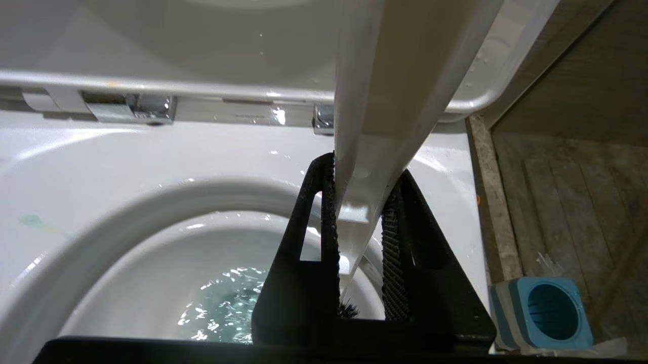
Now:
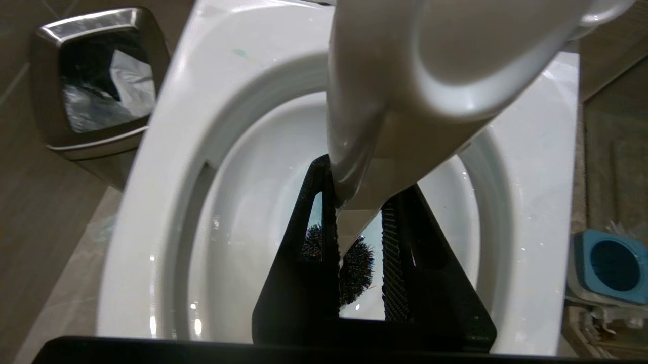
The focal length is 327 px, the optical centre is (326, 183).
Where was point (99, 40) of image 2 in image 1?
out of view
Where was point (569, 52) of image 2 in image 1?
[456, 133]
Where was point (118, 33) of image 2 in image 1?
out of view
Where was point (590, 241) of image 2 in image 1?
[525, 290]
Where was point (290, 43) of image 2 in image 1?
[106, 191]
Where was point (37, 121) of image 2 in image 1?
out of view
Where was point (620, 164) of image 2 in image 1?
[534, 183]
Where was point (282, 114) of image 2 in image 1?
[127, 268]
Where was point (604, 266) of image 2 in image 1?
[543, 310]
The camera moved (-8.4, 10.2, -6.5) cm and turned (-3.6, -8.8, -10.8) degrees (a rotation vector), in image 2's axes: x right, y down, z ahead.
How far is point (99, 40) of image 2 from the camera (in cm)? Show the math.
Same point in image 1: out of view, so can't triangulate
Estimated depth ≈ 48.4 cm
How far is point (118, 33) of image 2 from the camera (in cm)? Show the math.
Same point in image 1: out of view, so can't triangulate
Estimated depth ≈ 48.6 cm
